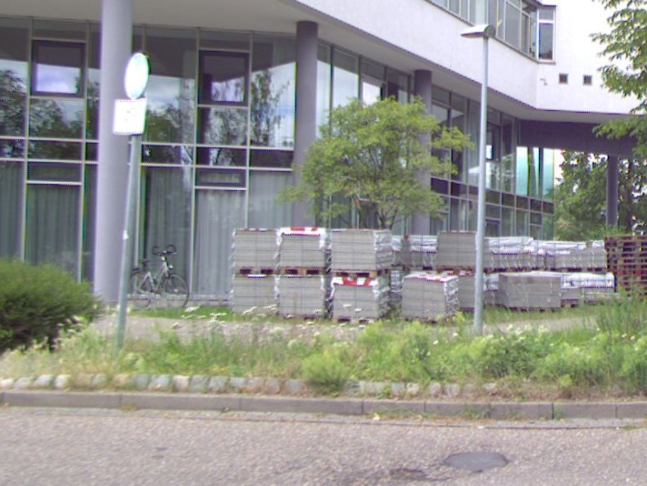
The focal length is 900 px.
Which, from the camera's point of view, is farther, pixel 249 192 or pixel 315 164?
pixel 249 192

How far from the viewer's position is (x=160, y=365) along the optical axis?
8.20 meters

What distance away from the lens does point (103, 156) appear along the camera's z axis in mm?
17154

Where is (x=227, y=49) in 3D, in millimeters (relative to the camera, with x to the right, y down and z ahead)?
(-2227, -4519, 22797)

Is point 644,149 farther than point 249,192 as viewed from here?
No

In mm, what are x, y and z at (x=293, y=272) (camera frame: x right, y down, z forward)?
(-480, 515, 16591)

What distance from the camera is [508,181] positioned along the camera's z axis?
116ft

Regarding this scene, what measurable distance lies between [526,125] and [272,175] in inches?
532

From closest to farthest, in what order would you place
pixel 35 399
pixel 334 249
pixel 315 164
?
pixel 35 399 < pixel 334 249 < pixel 315 164

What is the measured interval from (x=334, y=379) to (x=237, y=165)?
51.1 ft

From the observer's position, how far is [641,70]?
1078 centimetres

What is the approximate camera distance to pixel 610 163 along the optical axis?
38.4 meters

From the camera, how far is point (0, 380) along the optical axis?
27.3 feet

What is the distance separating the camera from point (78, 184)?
22867 mm

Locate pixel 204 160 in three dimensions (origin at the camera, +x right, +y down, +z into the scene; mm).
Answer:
(-3351, -2349, 27861)

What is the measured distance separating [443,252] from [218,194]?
702cm

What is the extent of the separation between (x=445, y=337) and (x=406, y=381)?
2472 mm

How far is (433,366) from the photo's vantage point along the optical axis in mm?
7664

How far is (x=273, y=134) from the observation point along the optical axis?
23.0 m

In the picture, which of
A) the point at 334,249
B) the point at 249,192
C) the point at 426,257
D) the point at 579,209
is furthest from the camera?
the point at 579,209

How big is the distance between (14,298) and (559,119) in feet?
81.8

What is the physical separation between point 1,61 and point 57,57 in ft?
4.67

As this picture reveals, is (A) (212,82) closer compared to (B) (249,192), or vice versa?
(B) (249,192)
